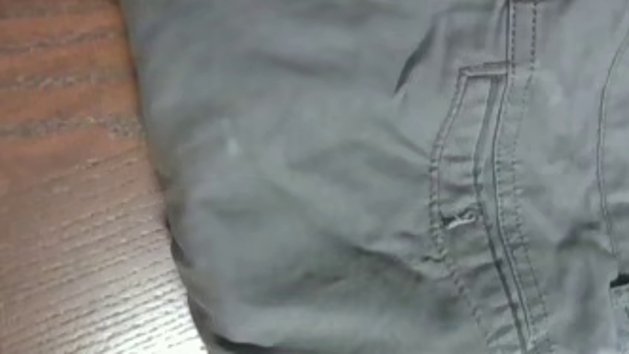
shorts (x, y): 432,195
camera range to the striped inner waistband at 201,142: Not in the image.
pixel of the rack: No rack in this image.
